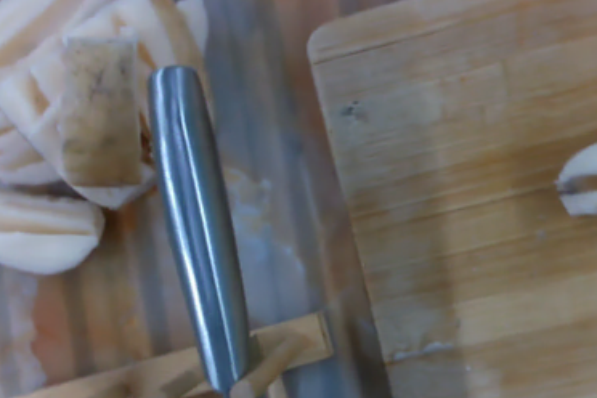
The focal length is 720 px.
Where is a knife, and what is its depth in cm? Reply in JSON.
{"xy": [204, 273], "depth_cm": 25.3}
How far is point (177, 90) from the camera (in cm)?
25.9
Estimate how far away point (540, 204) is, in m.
0.32
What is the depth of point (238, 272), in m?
0.26
